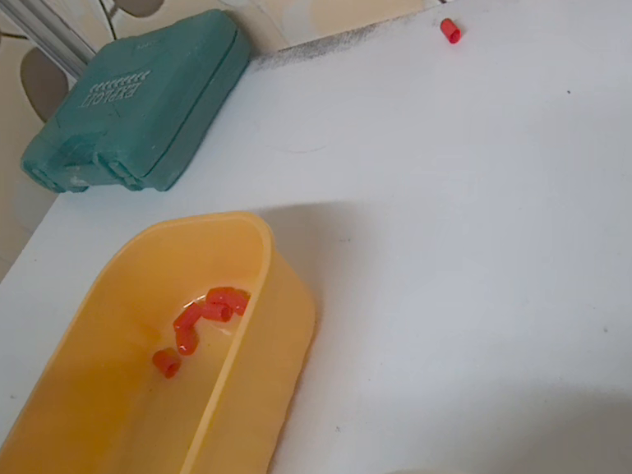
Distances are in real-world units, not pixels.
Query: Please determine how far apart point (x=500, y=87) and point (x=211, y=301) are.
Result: From point (x=500, y=87) to point (x=211, y=301) it is 0.253 metres.
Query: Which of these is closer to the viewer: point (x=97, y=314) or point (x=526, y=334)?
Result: Between point (x=526, y=334) and point (x=97, y=314), the nearer to the camera turns out to be point (x=526, y=334).
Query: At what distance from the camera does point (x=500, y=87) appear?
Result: Relative to the camera, point (x=500, y=87) sits at a depth of 0.382 metres.
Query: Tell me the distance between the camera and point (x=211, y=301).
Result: Point (x=211, y=301) appears at a camera distance of 0.419 metres.
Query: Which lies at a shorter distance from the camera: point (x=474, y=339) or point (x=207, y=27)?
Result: Checking point (x=474, y=339) against point (x=207, y=27), the one with less depth is point (x=474, y=339).
